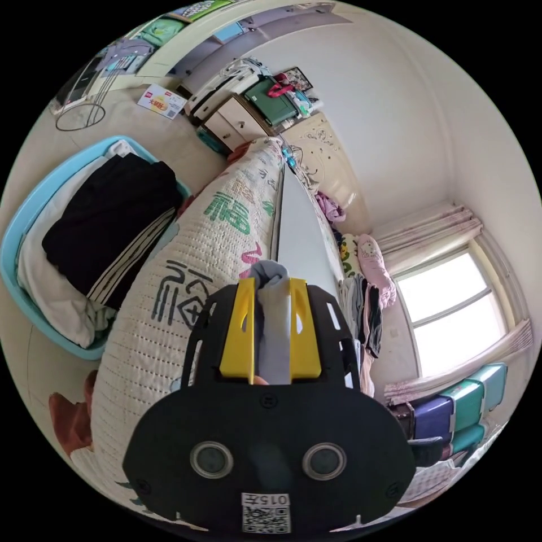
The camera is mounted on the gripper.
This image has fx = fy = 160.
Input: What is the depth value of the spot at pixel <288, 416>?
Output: 0.040 m
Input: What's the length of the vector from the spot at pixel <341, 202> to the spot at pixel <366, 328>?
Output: 1.981 m
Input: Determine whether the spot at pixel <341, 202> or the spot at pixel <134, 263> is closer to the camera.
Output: the spot at pixel <134, 263>
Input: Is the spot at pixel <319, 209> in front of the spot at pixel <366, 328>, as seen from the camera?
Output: nope
